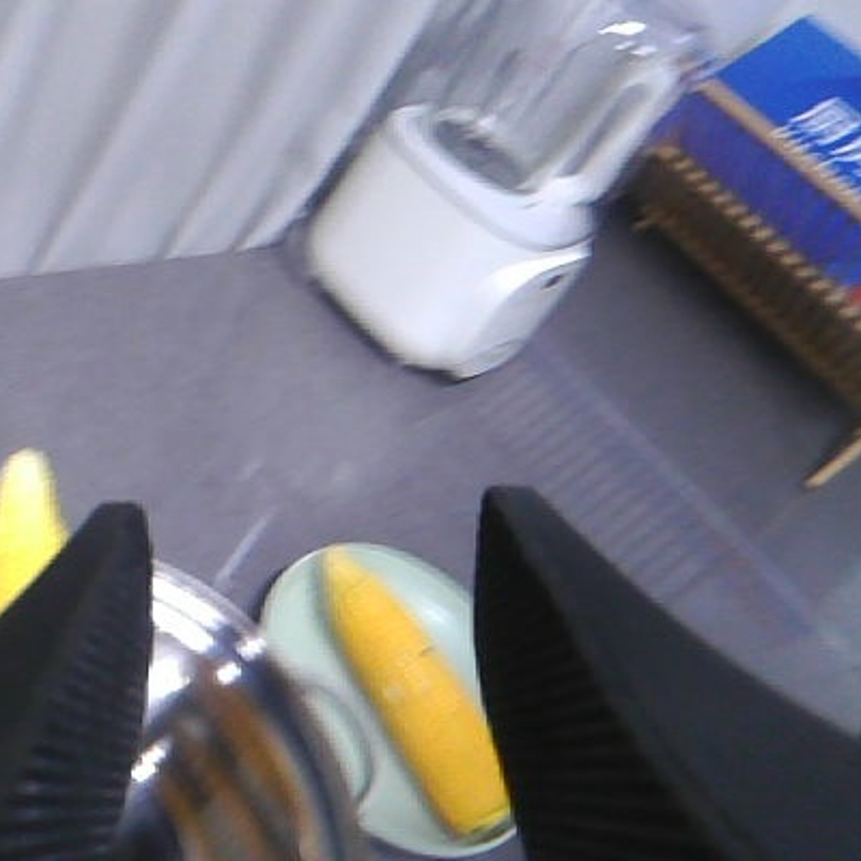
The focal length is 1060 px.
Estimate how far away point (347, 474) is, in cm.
83.3
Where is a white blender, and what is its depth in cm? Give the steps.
Location: (453, 231)
Endpoints: (399, 90), (592, 208)
Size in the image = sqrt((592 - 399)**2 + (208 - 90)**2) = 226 px
True size ~ 20.0 cm
Distance from the camera = focal length * true size / size in the image = 1060 * 20.0 / 226 = 93.8 cm
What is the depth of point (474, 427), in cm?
97.9
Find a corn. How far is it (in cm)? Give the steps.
Location: (429, 711)
Endpoints: (377, 709), (450, 668)
Size in the image = sqrt((450 - 377)**2 + (709 - 668)**2) = 84 px
True size ~ 5.0 cm
Distance from the camera = focal length * true size / size in the image = 1060 * 5.0 / 84 = 63.1 cm
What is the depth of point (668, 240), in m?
1.50
